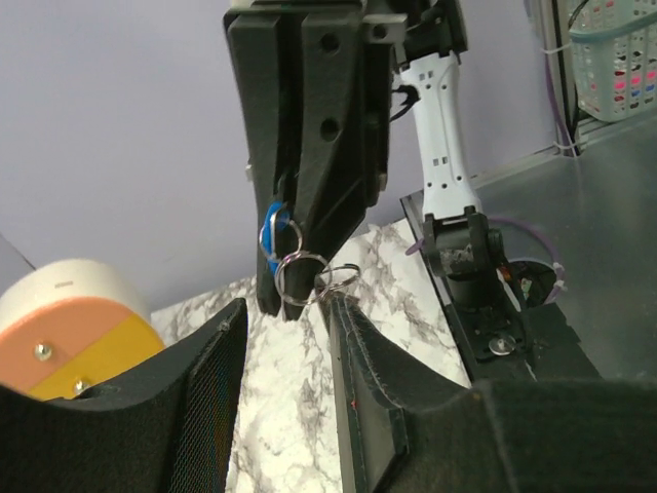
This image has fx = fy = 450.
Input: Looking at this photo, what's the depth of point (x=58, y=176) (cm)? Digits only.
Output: 79.0
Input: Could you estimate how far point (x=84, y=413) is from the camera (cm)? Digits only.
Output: 4.0
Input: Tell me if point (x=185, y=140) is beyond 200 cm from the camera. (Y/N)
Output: N.
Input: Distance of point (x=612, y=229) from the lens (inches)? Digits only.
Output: 24.2
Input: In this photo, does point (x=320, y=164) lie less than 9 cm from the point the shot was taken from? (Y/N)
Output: N.
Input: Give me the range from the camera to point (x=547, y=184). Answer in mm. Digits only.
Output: 740
